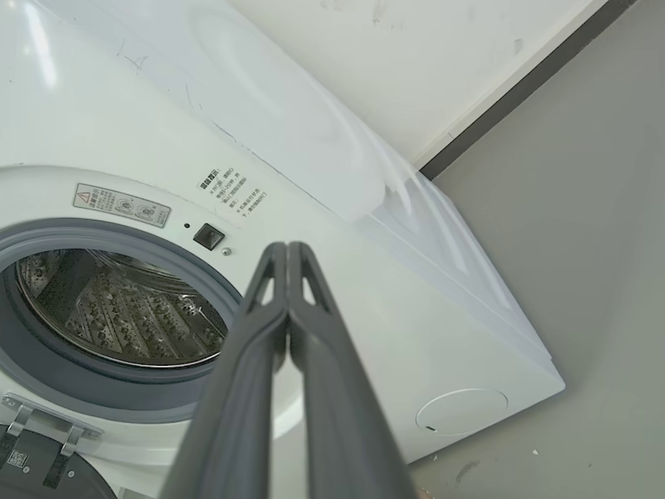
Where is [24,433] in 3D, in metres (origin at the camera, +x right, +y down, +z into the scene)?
(-0.415, 0.252, 0.490)

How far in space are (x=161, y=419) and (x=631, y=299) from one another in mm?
646

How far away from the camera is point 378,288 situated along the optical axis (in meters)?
0.391

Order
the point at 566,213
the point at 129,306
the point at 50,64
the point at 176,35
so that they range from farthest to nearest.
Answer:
the point at 129,306, the point at 566,213, the point at 176,35, the point at 50,64

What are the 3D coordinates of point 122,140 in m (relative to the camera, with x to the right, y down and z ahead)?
(-0.157, -0.081, 0.276)

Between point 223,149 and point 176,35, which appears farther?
point 176,35

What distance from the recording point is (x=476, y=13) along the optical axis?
80.2cm

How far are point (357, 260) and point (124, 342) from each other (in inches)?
23.12

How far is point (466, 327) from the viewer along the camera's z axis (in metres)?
0.439

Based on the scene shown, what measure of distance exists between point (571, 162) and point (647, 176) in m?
0.132

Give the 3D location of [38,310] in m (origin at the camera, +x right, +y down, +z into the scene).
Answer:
(-0.417, 0.087, 0.516)

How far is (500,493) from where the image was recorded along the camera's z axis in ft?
1.762

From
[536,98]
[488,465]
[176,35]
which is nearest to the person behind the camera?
[176,35]

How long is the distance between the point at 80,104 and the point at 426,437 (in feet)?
1.874

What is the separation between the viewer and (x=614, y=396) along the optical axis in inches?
19.85

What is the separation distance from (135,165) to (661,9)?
3.169ft

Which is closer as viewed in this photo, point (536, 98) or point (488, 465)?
point (488, 465)

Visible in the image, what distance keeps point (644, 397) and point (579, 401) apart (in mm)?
69

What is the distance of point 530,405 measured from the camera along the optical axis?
1.799ft

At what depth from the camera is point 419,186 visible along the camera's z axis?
0.762 m

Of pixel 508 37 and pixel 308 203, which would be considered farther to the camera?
pixel 508 37

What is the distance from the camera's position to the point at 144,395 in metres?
0.561

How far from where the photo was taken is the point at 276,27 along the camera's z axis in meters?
0.790
